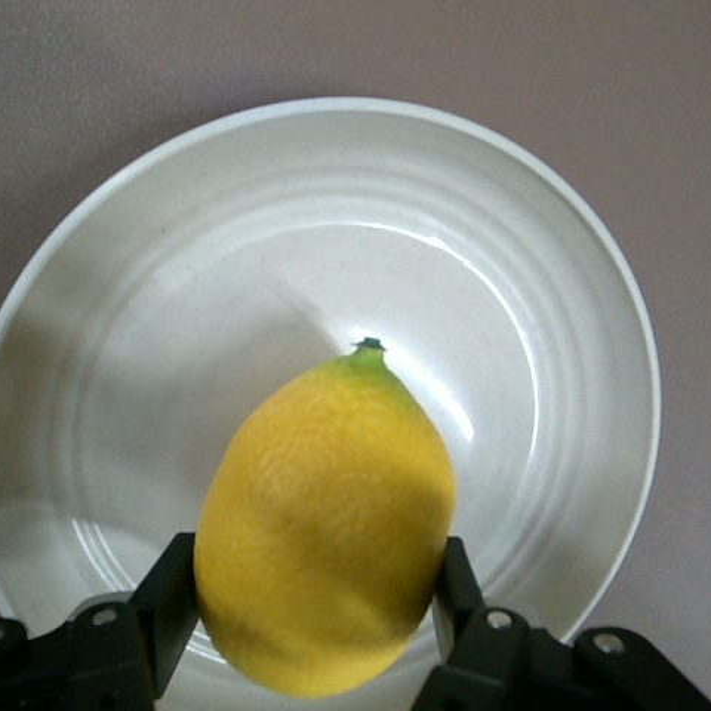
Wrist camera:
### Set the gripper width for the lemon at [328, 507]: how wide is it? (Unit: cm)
6.8

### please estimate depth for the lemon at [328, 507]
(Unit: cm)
12.0

